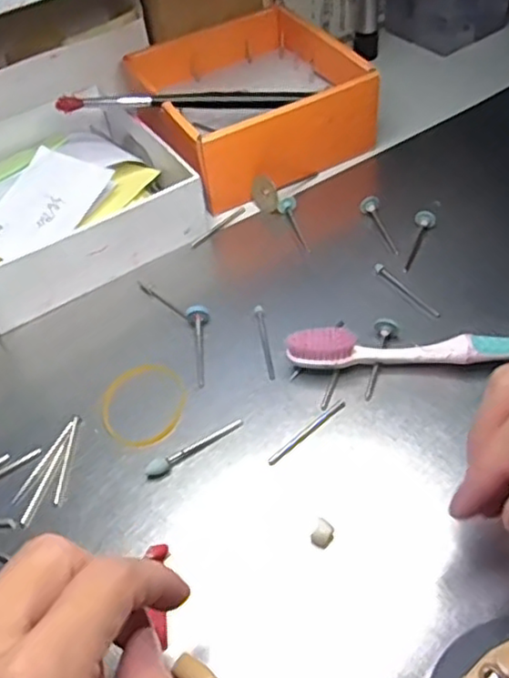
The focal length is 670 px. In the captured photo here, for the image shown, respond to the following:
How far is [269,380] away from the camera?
311 millimetres

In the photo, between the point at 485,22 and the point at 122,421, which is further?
the point at 485,22

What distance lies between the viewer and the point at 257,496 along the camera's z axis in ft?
0.905

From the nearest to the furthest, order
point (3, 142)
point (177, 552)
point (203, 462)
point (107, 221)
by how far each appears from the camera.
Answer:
point (177, 552) → point (203, 462) → point (107, 221) → point (3, 142)

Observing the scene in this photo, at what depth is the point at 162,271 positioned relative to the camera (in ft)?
1.218

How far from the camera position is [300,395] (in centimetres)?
30.5

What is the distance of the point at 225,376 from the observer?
0.317 meters

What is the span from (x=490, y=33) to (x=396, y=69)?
79mm

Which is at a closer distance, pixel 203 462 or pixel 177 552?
pixel 177 552

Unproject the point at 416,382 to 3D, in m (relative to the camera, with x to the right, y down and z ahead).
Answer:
(0.073, 0.020, 0.302)

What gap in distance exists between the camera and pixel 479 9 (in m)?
0.490

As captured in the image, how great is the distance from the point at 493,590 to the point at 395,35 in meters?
0.435

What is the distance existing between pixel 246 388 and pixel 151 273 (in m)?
0.097

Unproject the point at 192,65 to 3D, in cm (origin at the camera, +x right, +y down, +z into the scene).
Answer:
(-4.2, -18.4, 45.7)

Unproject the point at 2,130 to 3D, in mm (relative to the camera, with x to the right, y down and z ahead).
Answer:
(-157, -130, 420)

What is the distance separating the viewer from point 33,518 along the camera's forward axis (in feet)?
0.908

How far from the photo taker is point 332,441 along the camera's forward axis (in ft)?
0.950

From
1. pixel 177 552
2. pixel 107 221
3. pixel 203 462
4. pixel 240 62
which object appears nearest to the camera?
pixel 177 552

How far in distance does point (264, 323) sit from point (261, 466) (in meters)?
0.081

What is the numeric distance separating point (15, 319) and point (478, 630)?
25.9 cm

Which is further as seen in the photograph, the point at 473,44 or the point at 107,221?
the point at 473,44

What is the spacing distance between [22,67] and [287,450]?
30.1 cm

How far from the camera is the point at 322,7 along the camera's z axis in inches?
19.46
